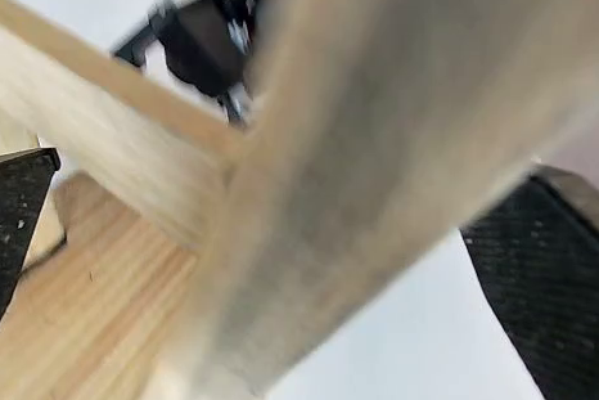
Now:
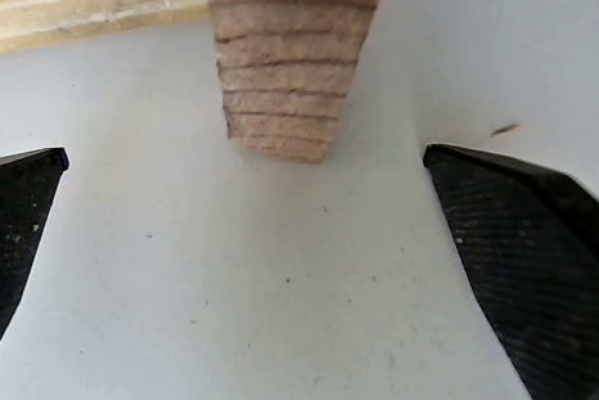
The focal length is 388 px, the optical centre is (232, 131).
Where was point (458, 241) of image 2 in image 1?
on the gripper
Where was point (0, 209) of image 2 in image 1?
on the gripper
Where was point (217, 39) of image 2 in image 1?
moved
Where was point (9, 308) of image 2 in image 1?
on the gripper
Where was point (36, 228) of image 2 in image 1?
on the gripper
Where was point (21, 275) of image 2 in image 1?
on the gripper
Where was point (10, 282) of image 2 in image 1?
on the gripper
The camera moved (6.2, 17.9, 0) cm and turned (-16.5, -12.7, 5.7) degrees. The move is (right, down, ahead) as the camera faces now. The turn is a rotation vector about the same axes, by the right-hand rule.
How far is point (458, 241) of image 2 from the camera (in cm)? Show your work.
Match in image 1: it moves with the camera, so can't triangulate
Depth ≈ 7.9 cm
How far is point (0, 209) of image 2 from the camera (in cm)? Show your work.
Match in image 1: it moves with the camera, so can't triangulate
Depth ≈ 7.5 cm
